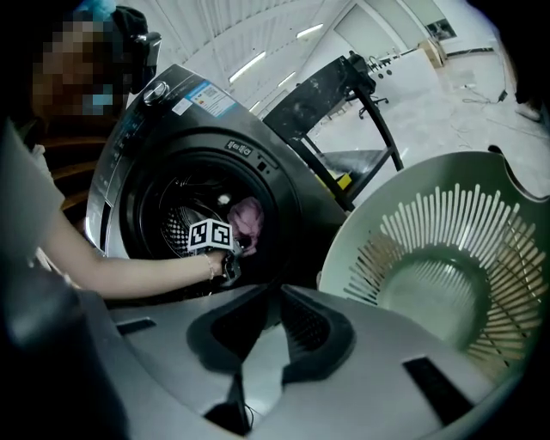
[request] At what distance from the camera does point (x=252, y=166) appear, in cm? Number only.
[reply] 28.5
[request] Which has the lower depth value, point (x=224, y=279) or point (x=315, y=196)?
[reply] point (x=224, y=279)
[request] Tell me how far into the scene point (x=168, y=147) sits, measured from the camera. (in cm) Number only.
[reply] 21.1
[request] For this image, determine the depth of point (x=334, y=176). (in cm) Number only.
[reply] 68.3
